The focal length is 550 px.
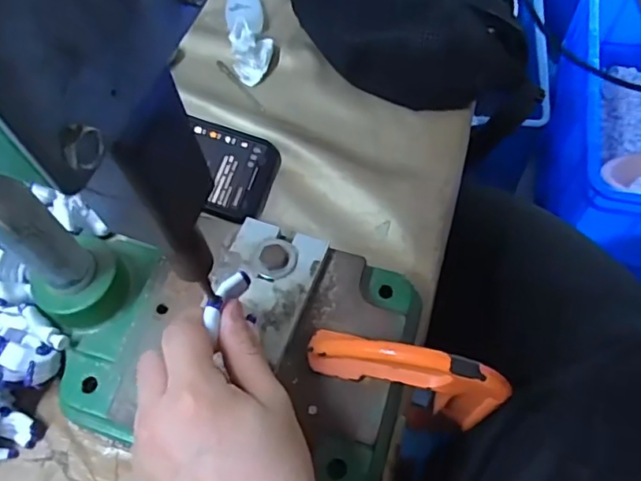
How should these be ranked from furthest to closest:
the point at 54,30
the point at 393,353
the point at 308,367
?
the point at 308,367 → the point at 393,353 → the point at 54,30

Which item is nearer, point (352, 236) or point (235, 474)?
point (235, 474)

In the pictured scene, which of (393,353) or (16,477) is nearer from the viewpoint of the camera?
(393,353)

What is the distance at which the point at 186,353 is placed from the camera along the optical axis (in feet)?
0.836

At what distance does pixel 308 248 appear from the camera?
1.218ft

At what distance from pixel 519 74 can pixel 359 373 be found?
0.964 ft

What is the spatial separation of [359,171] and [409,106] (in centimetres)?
8.2

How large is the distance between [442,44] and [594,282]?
0.898 ft

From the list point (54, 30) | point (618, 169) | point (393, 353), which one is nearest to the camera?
point (54, 30)

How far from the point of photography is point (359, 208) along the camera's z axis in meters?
0.435

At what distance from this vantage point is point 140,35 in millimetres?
130

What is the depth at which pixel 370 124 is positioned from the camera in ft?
1.559

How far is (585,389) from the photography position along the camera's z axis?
40.5cm

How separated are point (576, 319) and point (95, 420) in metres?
0.410

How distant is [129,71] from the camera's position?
13.0 cm

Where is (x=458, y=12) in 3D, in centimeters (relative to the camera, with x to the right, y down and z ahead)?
(11.0, -18.2, 44.2)

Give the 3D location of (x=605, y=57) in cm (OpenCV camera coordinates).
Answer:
(67.1, -43.3, 132.5)

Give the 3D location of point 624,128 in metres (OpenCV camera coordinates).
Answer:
(0.709, -0.262, 1.314)

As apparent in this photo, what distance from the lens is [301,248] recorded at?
14.64 inches

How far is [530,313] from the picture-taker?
1.727 feet

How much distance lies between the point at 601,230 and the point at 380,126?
2.212 ft

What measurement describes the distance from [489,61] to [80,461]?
0.428 meters
